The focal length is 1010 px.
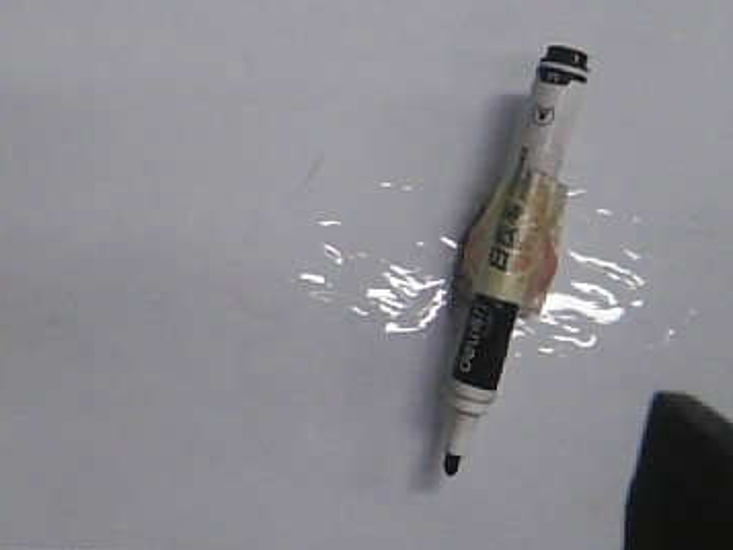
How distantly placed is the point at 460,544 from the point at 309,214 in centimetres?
11.7

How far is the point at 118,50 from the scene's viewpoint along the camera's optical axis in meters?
0.319

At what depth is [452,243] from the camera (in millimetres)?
337

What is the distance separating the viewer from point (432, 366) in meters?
0.339

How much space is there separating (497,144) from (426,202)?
31 mm

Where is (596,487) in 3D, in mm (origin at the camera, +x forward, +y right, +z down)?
(348, 74, 68)

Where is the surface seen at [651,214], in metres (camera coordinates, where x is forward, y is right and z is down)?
(0.345, 0.094, -0.021)

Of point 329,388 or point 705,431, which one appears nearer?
point 705,431

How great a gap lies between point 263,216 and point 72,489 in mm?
106

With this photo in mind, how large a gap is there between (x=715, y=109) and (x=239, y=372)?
0.590 ft

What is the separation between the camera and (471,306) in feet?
1.054

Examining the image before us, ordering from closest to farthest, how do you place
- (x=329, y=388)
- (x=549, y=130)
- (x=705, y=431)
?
(x=705, y=431) → (x=549, y=130) → (x=329, y=388)

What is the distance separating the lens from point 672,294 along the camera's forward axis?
34.8cm

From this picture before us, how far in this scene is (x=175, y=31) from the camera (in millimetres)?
321

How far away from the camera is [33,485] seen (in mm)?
324

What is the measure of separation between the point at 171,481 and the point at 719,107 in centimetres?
21.8

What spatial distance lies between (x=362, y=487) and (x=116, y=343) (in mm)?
92

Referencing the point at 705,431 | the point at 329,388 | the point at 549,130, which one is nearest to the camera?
the point at 705,431

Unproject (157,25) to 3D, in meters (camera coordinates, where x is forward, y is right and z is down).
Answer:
(0.320, -0.068, -0.081)

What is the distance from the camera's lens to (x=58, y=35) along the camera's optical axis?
31.6 centimetres

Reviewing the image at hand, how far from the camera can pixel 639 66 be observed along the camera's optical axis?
34.2cm

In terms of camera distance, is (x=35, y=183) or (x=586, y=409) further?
(x=586, y=409)
